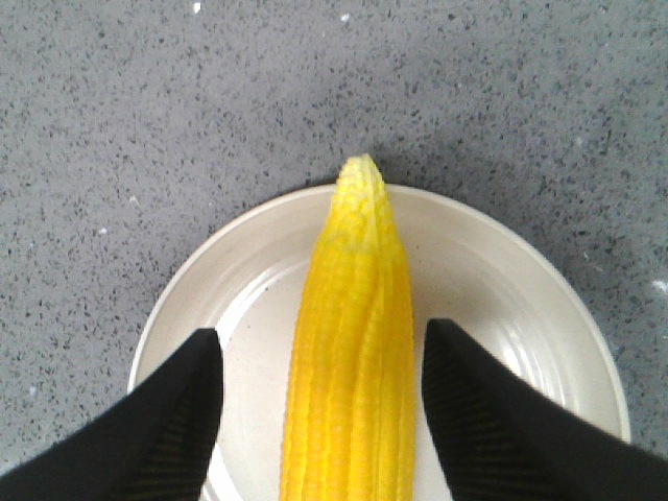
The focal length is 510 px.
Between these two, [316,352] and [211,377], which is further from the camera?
[316,352]

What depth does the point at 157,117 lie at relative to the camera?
260mm

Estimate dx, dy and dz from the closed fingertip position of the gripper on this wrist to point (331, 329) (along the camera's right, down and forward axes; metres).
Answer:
(0.003, 0.003, 0.051)

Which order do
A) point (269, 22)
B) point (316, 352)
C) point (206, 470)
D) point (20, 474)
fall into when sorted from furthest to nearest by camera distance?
point (269, 22) → point (316, 352) → point (206, 470) → point (20, 474)

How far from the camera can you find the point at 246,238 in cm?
22.1

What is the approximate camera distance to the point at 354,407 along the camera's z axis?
0.163m

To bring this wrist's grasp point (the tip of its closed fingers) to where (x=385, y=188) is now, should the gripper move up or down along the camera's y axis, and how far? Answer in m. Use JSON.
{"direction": "up", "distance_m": 0.046}

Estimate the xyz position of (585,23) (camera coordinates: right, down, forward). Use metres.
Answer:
(0.116, -0.091, 0.228)

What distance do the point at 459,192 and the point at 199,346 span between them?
6.12 inches

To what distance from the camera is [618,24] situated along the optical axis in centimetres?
22.6

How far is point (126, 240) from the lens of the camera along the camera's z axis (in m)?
0.257

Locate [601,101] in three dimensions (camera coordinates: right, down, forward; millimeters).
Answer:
(121, -55, 224)

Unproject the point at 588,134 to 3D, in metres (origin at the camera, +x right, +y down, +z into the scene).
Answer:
(0.115, -0.041, 0.223)

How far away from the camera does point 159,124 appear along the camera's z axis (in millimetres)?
259

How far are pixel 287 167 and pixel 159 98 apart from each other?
3.04 inches

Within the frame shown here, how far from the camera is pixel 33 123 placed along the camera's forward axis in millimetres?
273

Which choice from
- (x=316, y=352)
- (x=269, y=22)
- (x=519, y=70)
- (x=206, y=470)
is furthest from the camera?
(x=269, y=22)

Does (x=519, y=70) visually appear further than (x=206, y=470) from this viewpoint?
Yes

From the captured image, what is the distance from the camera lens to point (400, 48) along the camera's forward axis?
9.41 inches

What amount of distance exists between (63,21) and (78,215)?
0.104 meters

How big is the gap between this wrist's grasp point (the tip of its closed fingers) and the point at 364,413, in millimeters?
54

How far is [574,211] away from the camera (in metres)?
0.222

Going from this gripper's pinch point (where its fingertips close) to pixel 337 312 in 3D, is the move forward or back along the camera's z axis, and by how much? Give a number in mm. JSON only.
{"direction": "forward", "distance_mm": 54}

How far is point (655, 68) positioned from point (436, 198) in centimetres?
11.4

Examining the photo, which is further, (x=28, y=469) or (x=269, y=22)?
(x=269, y=22)

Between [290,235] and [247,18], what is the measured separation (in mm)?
114

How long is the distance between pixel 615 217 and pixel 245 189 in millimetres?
163
